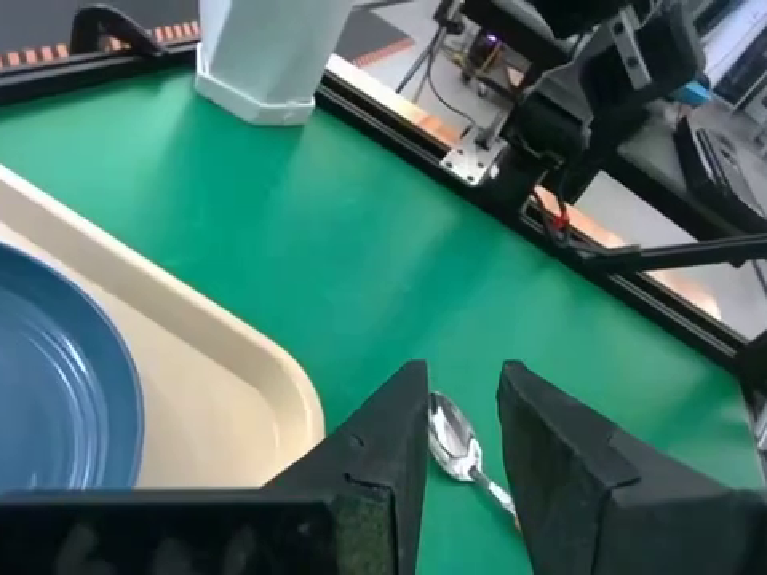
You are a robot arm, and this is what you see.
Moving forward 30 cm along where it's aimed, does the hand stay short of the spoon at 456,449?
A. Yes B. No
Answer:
B
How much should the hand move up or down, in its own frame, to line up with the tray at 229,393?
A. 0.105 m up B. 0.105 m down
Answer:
B
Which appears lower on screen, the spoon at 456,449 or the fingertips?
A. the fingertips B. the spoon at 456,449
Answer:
B
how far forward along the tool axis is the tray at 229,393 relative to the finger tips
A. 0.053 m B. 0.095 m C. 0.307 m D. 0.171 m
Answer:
D
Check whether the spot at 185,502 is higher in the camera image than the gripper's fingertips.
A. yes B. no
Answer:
B
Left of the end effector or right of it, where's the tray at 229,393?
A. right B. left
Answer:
B
